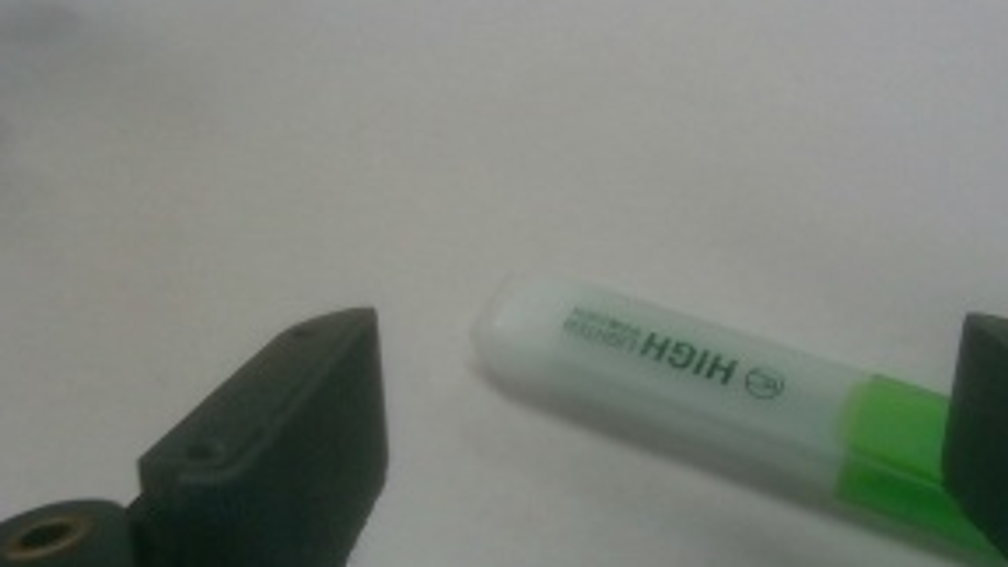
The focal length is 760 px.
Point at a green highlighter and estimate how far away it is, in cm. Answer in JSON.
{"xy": [834, 428], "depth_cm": 13.6}
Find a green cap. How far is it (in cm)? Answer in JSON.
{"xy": [890, 428], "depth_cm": 13.3}
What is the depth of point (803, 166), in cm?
19.5
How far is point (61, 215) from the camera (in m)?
0.236
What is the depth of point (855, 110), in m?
0.204
